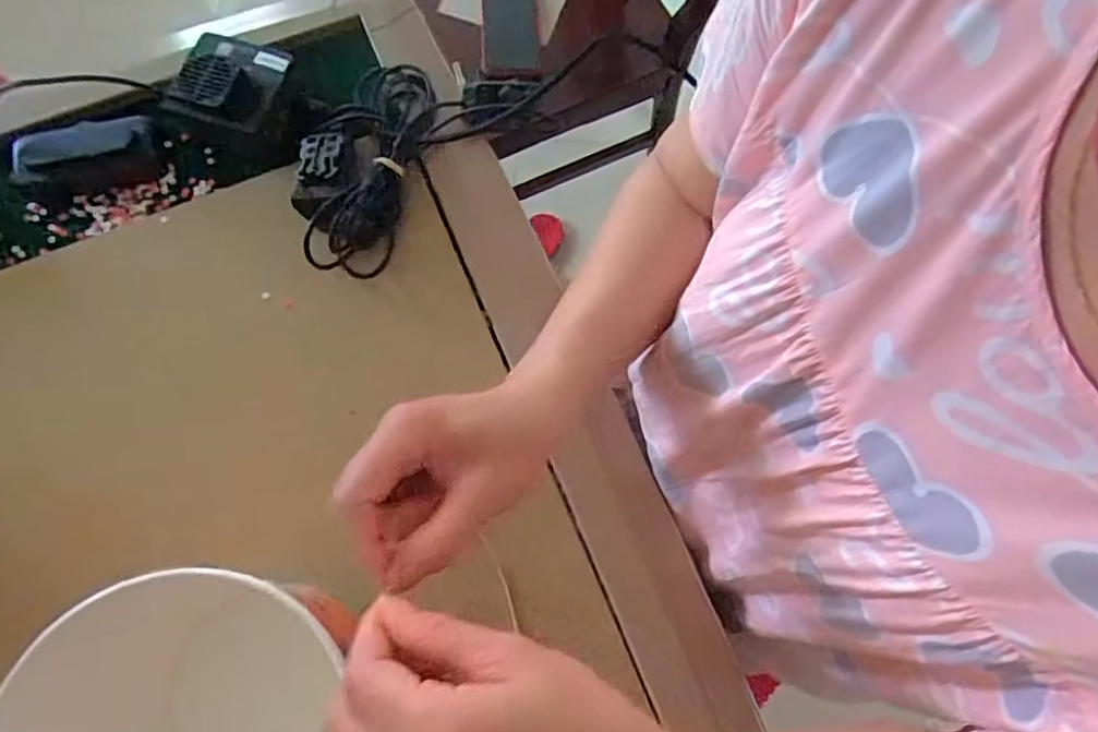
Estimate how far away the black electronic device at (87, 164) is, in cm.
48.8
